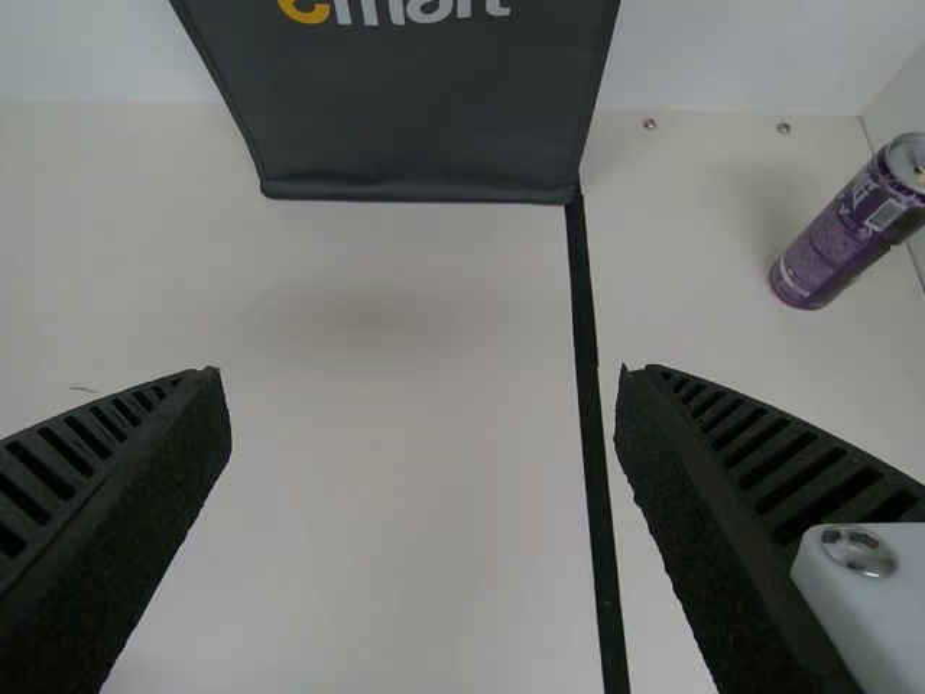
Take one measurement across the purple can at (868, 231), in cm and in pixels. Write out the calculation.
Physical size: about 5.3 cm
Opposite edges: (832, 198), (888, 249)
Size in the image = sqrt((888 - 832)^2 + (249 - 198)^2) = 76 px
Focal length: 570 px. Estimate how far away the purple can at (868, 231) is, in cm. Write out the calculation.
Distance = focal length * physical size / size in the image = 570 * 5.3 / 76 = 39.8 cm
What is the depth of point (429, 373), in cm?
46.5
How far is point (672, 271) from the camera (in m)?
0.513
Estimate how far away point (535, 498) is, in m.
0.425
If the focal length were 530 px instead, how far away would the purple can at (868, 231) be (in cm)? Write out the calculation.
Distance = focal length * physical size / size in the image = 530 * 5.3 / 76 = 37.0 cm
